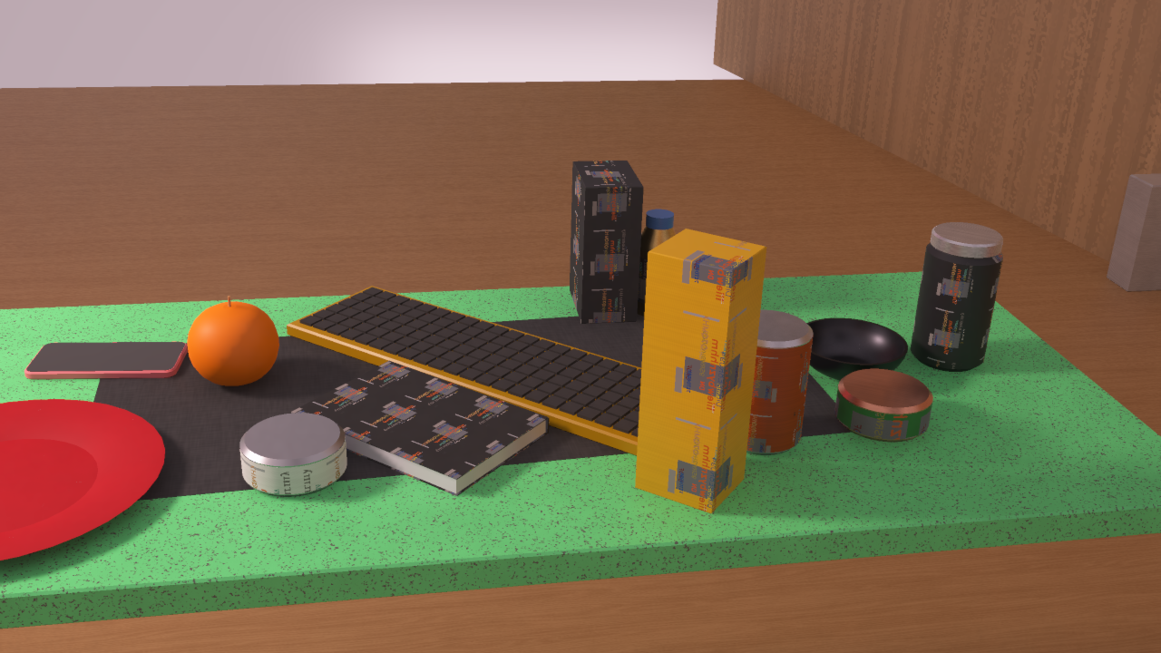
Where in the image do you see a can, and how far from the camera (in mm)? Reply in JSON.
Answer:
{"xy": [883, 404], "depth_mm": 1063}

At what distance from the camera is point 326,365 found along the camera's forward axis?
3.876ft

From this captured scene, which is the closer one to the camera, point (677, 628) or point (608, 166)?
point (608, 166)

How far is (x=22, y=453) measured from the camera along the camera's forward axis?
1007mm

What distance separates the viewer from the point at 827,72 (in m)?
4.996

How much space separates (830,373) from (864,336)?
95mm

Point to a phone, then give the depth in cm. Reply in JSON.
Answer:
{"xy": [107, 360], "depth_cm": 115.9}

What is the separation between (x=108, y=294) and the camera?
3.181 m

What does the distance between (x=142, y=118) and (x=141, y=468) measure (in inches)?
163.90

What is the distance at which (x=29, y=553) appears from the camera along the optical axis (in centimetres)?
88.7

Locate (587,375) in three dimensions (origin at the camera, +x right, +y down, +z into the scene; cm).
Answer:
(0.6, 4.6, 114.0)

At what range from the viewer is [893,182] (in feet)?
14.030

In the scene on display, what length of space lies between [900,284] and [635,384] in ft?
1.478

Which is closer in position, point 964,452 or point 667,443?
point 667,443

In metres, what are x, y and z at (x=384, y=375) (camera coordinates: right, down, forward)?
(-0.185, 0.046, 1.129)

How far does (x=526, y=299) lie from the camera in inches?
52.92

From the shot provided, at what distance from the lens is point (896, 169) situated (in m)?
4.431

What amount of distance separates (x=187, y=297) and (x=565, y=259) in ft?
3.474

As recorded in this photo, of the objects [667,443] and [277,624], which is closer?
[667,443]
